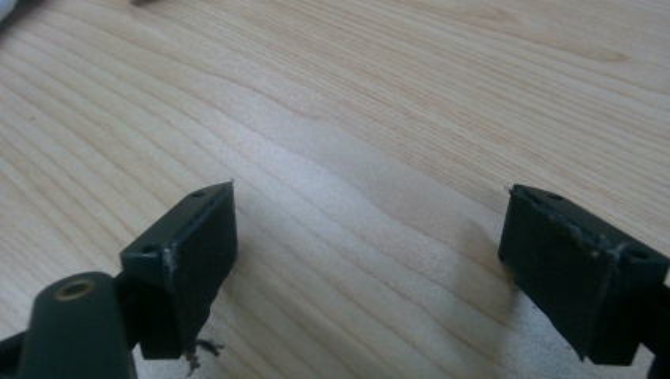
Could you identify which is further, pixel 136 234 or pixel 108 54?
pixel 108 54

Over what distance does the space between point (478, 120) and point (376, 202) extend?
52 millimetres

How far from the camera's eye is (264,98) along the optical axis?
0.132 meters

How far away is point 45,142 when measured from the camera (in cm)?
12.3

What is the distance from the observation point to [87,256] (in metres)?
0.104

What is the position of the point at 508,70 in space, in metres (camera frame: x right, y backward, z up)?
(0.071, -0.139, 0.048)

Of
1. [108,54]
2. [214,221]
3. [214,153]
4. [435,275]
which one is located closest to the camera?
[214,221]

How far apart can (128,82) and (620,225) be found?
0.183m

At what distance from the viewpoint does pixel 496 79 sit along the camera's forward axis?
0.136m

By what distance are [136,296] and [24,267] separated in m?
0.070

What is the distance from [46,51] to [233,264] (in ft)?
0.425

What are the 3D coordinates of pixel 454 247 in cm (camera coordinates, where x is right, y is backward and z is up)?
(3.6, -10.4, -1.8)

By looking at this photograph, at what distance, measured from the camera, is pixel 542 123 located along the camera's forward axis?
12.6cm

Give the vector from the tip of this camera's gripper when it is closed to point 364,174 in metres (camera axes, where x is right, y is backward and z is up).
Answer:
(0.001, -0.004, 0.011)

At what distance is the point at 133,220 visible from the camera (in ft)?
0.357

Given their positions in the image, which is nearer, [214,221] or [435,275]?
[214,221]

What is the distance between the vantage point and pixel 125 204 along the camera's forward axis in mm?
112

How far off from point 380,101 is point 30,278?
0.126 meters

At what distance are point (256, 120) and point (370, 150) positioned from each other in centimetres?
4.4

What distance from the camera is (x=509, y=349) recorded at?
0.299 ft

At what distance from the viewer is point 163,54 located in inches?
5.66

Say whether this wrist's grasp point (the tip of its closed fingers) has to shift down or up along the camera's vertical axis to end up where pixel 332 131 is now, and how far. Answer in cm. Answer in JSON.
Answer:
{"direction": "up", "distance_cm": 2.7}

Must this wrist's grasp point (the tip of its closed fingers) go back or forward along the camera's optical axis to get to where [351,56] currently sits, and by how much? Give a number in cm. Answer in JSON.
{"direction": "forward", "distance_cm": 3.0}

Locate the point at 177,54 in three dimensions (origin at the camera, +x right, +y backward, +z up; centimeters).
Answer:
(-6.6, -14.4, 5.7)

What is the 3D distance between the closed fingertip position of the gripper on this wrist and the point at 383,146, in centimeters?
2.5

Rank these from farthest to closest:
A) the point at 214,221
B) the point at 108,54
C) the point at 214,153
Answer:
the point at 108,54 → the point at 214,153 → the point at 214,221

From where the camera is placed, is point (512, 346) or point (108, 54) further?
point (108, 54)
